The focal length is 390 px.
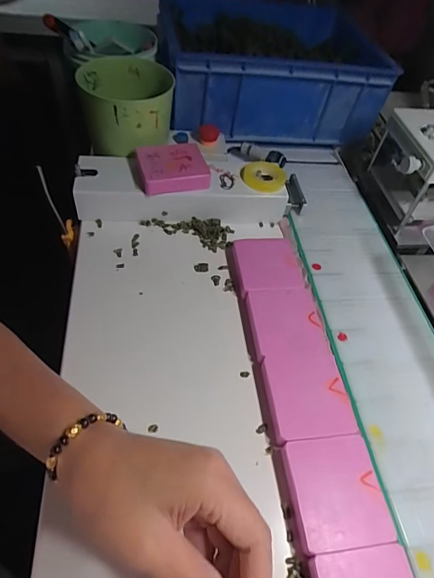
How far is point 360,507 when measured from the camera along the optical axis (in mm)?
296

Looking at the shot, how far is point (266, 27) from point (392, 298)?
0.524m

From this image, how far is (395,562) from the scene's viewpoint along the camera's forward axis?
0.901 ft

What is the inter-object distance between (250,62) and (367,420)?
457 millimetres

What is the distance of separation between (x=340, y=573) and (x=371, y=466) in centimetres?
8.0

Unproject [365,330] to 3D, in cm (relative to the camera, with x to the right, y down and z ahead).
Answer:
(15.5, 4.4, 41.3)

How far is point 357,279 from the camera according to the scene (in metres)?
0.456

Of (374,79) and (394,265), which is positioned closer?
(394,265)

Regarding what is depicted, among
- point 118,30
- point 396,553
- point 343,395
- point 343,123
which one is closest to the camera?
point 396,553

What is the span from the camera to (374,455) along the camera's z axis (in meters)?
0.332

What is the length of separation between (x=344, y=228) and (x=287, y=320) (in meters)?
0.182

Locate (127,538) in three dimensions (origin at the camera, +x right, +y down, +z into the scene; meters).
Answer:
(-0.043, 0.119, 0.188)

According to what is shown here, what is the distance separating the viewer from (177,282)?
1.460 ft

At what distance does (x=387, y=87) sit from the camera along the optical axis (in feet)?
1.937

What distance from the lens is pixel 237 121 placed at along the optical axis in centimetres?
61.7

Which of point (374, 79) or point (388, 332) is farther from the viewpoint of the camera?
point (374, 79)

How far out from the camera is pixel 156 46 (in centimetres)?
53.8

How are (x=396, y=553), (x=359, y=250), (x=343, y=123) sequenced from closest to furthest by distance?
1. (x=396, y=553)
2. (x=359, y=250)
3. (x=343, y=123)

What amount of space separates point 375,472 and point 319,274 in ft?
0.720

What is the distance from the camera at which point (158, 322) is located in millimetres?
433

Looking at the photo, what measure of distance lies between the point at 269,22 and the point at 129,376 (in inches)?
24.94

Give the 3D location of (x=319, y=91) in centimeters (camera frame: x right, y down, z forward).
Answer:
(15.4, -29.5, 58.9)
